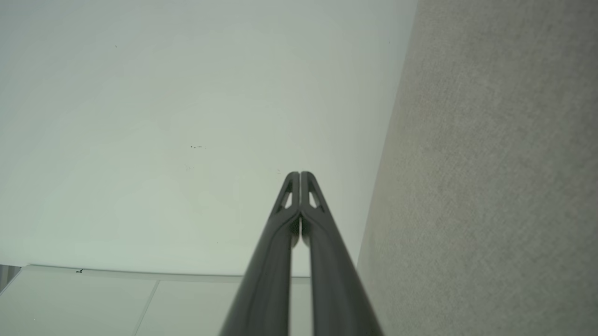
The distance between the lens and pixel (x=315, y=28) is 47.7 centimeters.
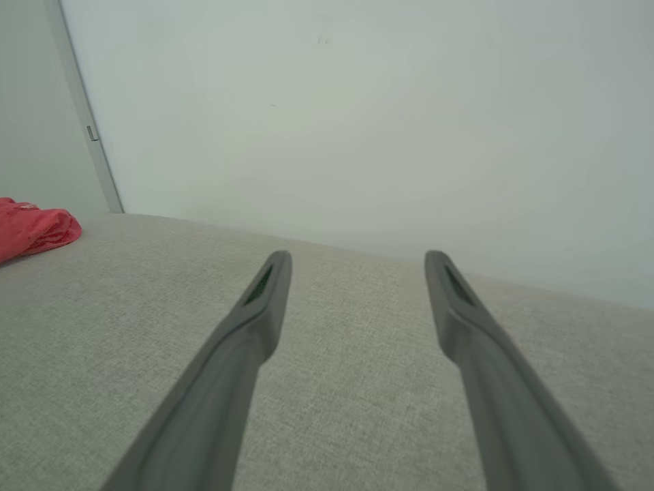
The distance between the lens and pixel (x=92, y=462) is 17.8 centimeters.
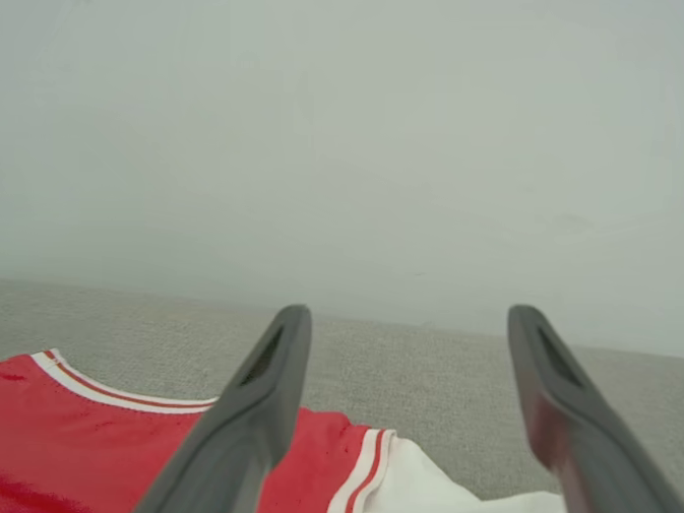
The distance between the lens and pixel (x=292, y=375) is 9.2 centimeters.
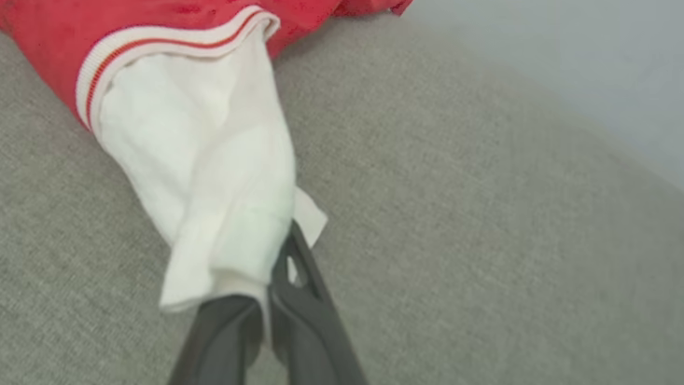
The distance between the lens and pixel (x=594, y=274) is 23.6 centimeters.
